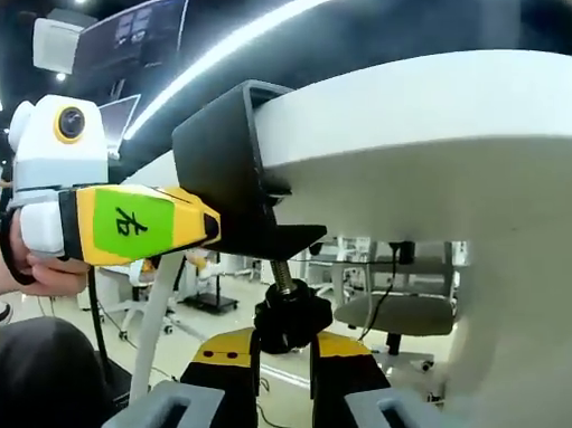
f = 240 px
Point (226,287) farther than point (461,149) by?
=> 2840 millimeters
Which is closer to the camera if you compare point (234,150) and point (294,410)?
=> Point (234,150)
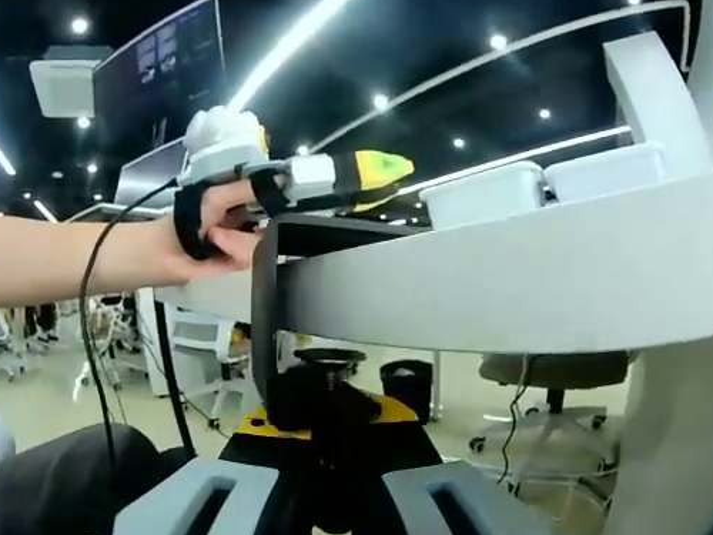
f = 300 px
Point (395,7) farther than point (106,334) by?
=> 293 millimeters
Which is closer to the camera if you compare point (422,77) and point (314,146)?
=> Point (422,77)
